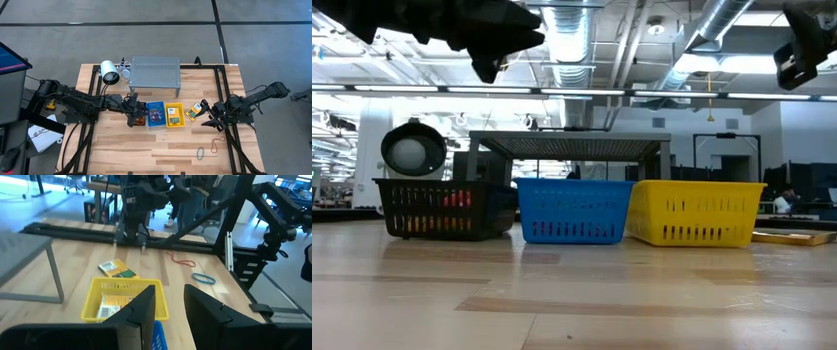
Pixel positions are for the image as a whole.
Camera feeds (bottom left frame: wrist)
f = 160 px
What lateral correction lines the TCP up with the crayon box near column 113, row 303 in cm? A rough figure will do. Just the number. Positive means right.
-10
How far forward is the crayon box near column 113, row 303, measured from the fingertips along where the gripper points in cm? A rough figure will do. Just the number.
19
